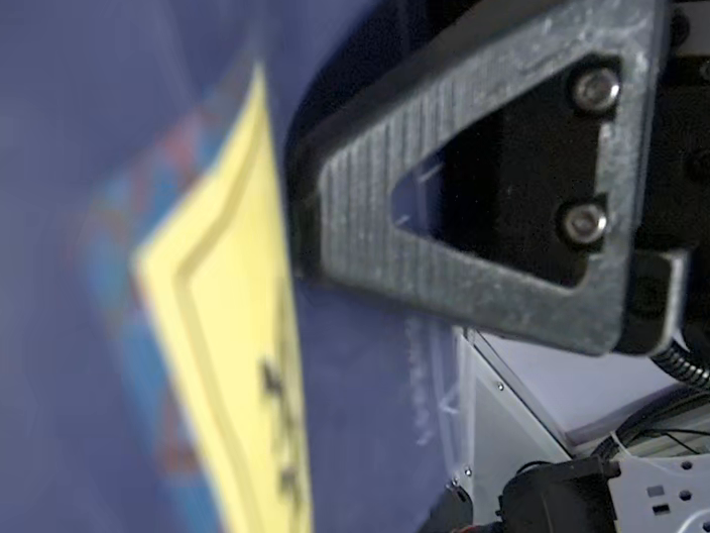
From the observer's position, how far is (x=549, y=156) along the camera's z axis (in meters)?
0.124

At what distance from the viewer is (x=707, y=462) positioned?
408 mm

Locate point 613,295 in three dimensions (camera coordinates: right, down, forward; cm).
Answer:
(4.5, 0.5, 13.0)

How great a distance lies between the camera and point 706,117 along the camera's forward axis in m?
0.139

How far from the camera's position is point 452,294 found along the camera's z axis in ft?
0.341

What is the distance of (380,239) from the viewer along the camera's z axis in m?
0.092

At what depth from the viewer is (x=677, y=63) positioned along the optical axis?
0.464 feet

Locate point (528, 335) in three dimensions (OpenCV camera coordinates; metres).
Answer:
(0.028, 0.011, 0.118)

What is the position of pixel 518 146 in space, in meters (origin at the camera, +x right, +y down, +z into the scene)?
(0.027, -0.019, 0.124)

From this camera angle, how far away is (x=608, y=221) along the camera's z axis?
126mm

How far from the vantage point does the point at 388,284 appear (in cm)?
9.4

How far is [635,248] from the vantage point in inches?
5.38
